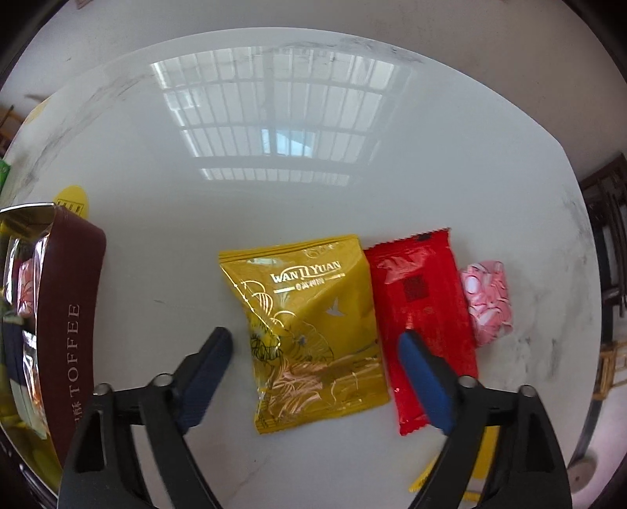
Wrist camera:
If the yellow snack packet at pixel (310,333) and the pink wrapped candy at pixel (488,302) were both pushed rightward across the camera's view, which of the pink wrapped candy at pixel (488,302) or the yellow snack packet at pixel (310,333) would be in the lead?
the pink wrapped candy
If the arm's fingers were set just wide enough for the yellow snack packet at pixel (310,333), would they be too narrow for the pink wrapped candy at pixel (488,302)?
no
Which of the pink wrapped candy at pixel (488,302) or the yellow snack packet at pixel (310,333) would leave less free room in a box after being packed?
the yellow snack packet
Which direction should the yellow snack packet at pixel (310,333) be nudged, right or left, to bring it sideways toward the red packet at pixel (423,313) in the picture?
right
